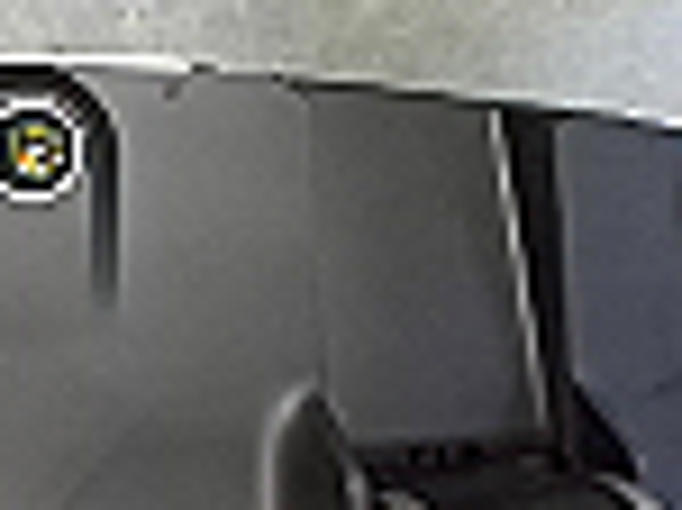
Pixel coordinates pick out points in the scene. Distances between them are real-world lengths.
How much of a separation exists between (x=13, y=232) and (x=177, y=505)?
17.2 centimetres

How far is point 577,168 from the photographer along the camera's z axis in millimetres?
621

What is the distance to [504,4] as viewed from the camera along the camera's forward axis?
3.158 feet

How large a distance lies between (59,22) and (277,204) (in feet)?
1.117

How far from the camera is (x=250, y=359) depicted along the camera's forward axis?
1.557 ft

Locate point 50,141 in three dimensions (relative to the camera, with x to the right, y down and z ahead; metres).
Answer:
(-0.155, -0.061, 0.422)

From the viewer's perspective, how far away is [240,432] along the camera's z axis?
467 millimetres

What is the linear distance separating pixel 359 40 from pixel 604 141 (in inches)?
12.39

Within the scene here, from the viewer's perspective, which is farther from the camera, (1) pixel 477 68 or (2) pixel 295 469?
(1) pixel 477 68

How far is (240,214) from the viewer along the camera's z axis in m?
0.482

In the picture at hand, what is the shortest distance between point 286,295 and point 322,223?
80 mm

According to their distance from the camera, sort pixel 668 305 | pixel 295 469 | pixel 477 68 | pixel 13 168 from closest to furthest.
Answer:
pixel 13 168, pixel 295 469, pixel 668 305, pixel 477 68

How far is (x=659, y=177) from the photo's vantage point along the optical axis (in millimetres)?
662

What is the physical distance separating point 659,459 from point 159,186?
412 mm

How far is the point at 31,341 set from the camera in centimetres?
42.0

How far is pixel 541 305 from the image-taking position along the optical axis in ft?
2.016

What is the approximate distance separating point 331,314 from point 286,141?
4.65 inches

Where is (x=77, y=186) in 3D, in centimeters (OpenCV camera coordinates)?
(-14.3, -3.7, 43.2)

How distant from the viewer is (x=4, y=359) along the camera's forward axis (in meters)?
0.413

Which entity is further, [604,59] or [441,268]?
[604,59]

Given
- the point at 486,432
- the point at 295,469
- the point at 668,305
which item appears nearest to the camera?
the point at 295,469

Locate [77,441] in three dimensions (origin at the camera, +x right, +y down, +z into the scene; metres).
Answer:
(-0.140, 0.099, 0.427)

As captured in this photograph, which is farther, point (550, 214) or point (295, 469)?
point (550, 214)
